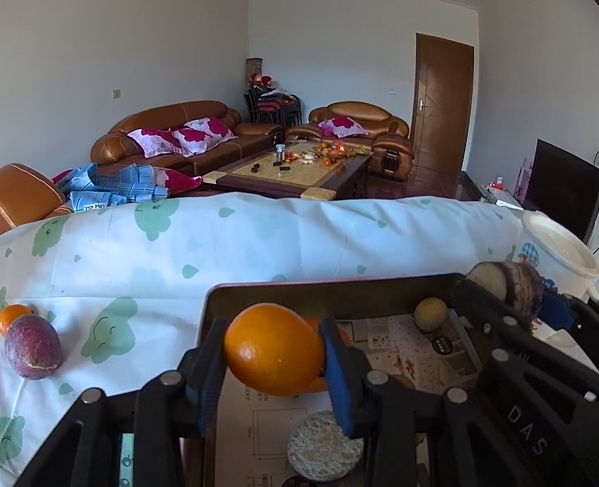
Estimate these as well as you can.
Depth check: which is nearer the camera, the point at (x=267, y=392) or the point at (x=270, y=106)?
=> the point at (x=267, y=392)
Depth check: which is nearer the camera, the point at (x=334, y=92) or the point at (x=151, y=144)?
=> the point at (x=151, y=144)
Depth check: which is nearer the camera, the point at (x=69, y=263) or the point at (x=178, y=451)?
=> the point at (x=178, y=451)
